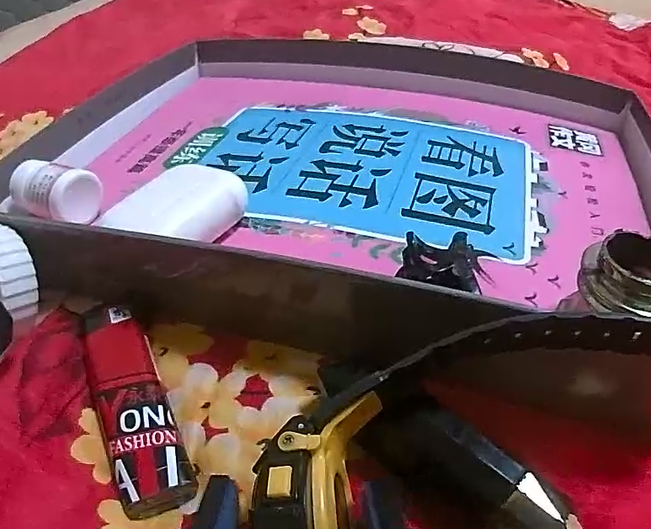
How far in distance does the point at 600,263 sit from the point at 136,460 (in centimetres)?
14.8

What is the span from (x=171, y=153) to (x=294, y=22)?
0.231m

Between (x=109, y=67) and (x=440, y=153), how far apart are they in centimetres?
30.6

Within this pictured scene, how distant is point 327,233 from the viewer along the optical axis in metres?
0.203

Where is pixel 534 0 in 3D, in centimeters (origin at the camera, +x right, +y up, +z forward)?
(25.9, 34.2, 55.9)

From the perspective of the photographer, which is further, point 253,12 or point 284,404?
point 253,12

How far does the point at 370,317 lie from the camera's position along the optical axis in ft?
0.474

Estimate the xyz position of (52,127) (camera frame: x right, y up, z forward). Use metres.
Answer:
(-0.146, 0.081, 0.252)

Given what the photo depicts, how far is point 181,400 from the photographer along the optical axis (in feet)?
0.515

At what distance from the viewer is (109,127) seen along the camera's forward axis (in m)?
0.289

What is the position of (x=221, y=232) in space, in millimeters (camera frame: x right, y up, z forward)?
(-40, 13, 196)

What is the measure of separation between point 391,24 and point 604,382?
1.265 feet

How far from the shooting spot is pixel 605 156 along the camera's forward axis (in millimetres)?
258

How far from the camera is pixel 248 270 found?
149 millimetres

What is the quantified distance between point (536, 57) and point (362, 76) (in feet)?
0.518

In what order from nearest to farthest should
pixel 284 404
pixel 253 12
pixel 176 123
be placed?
pixel 284 404 < pixel 176 123 < pixel 253 12

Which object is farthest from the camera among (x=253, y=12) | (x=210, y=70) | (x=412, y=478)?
(x=253, y=12)

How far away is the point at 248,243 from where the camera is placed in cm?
20.1

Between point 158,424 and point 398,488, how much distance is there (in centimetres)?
7.2

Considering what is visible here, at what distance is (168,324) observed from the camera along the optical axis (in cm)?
17.9

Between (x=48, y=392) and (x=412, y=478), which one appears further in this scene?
(x=48, y=392)

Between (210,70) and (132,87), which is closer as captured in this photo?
(132,87)

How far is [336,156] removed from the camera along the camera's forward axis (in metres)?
0.252
